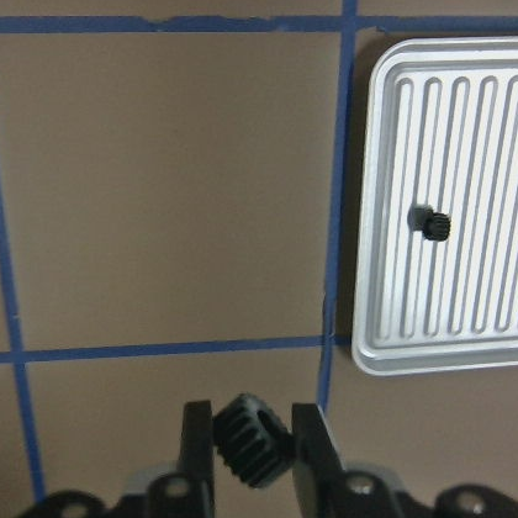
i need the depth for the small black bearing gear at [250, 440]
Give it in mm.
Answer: about 146 mm
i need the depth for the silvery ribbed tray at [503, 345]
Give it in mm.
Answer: about 477 mm
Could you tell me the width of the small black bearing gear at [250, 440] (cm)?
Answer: about 1.9 cm
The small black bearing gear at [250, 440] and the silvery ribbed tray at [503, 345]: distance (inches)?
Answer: about 16.1 in
